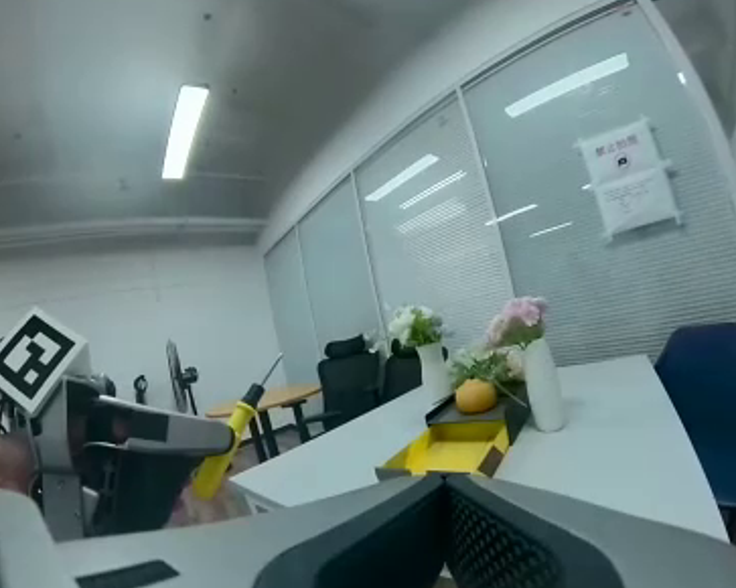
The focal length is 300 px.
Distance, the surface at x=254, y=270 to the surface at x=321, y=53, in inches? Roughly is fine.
114 in.

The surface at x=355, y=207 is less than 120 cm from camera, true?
No.

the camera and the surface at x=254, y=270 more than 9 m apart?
No.

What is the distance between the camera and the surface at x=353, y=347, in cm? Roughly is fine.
244 cm.

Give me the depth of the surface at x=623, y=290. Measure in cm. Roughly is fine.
103 cm.

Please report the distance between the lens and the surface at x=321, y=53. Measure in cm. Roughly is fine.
264 cm.

